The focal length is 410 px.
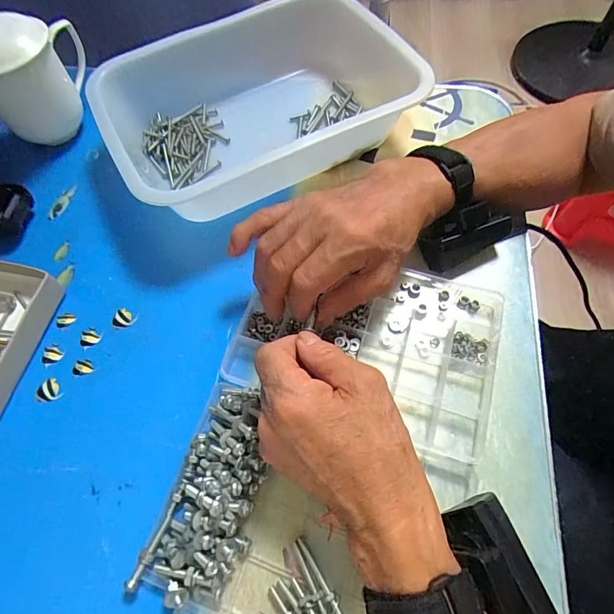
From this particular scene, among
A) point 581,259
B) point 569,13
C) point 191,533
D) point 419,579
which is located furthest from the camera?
point 569,13

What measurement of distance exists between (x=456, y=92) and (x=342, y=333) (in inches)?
12.85

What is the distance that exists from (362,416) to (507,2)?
64.31 inches

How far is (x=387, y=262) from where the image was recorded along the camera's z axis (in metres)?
0.292

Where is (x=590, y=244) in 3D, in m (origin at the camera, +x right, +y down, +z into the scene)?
(0.598, -0.134, 0.895)

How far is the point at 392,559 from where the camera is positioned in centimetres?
21.0

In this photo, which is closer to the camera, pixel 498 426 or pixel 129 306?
pixel 498 426

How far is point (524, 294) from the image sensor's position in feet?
1.135

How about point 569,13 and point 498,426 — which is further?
point 569,13

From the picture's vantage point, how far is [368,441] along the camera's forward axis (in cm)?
22.2

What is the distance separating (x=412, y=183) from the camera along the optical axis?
31.2cm

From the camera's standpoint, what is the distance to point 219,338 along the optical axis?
337 mm

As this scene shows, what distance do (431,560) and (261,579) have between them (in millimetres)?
114

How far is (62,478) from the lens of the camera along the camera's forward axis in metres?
0.293

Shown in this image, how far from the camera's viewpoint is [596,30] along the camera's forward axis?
1.119 metres

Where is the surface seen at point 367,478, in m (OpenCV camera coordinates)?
(0.032, 0.089, 0.220)

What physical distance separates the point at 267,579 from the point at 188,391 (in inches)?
5.34

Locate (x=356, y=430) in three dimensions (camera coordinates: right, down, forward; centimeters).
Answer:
(2.6, 6.6, 22.4)

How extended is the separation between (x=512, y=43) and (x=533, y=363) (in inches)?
59.07

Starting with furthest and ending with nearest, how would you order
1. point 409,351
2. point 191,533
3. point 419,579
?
point 409,351 → point 191,533 → point 419,579

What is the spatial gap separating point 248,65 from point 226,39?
2.17 inches

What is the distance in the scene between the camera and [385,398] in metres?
0.237

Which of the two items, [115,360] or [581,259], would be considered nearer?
[115,360]
